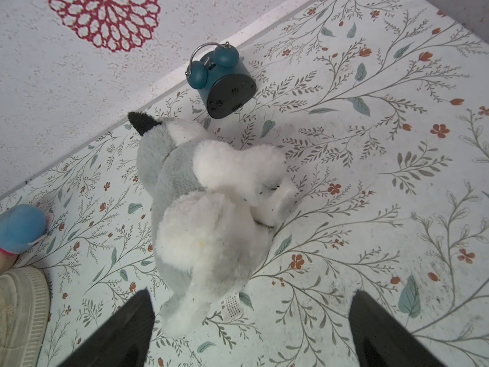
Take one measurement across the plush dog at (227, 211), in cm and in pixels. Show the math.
Real size ≈ 15.3 cm
Edges: (151, 224), (297, 200)
Apparent size = √((297 − 151)² + (224 − 200)²) = 148 px
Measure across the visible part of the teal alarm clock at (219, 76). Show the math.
Real size ≈ 7.6 cm
Edges: (197, 90), (242, 64)
Apparent size = √((242 − 197)² + (90 − 64)²) = 52 px
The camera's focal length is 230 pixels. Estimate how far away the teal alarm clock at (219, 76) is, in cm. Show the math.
Depth = focal length × real size ÷ apparent size = 230 × 7.6 ÷ 52 = 33.6 cm
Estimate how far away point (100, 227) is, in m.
0.412
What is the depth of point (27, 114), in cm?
50.2
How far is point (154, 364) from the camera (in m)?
0.279
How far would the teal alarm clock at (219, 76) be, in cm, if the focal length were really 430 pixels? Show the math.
Depth = focal length × real size ÷ apparent size = 430 × 7.6 ÷ 52 = 62.8 cm
